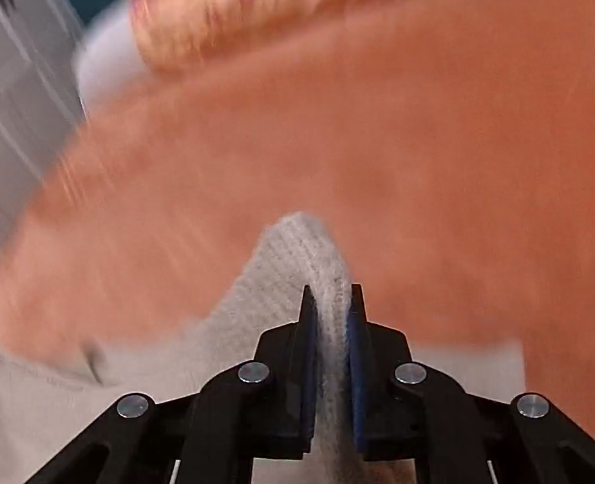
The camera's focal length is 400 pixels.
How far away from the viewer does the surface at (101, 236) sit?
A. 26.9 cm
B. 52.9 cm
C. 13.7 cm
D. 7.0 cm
B. 52.9 cm
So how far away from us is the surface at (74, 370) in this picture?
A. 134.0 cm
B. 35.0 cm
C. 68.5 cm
B. 35.0 cm
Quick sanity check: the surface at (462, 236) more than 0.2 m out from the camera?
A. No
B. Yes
B. Yes
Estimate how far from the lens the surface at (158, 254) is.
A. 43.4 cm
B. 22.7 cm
A. 43.4 cm
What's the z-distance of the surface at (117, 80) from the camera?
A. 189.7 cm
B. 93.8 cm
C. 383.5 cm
B. 93.8 cm
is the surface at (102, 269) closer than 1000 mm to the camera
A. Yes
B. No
A. Yes
